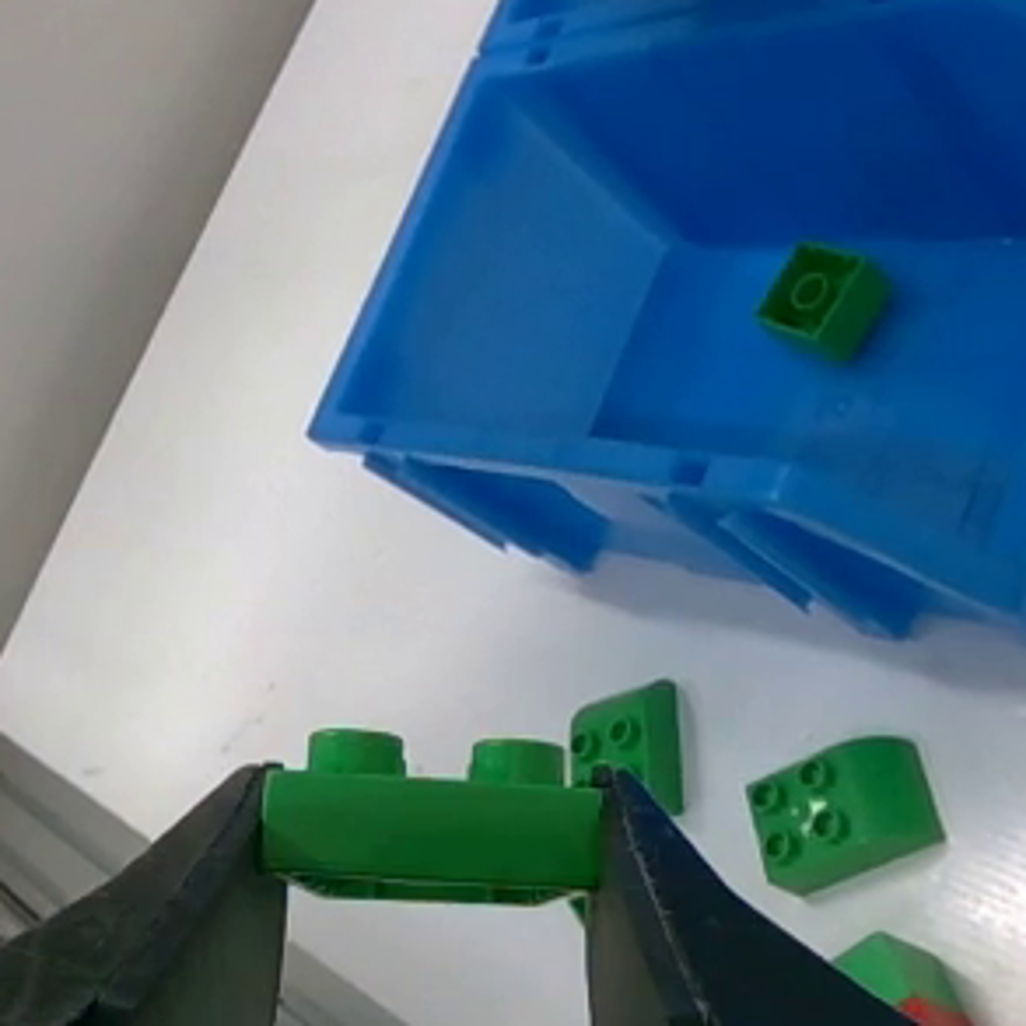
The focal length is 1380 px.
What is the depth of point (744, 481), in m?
0.33
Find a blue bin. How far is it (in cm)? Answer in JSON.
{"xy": [852, 54], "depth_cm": 38.2}
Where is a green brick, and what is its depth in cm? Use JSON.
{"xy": [884, 957], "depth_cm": 34.8}
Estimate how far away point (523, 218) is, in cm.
49.9
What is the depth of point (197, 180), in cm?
90.4
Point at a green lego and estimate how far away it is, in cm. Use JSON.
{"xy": [845, 810], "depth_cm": 38.7}
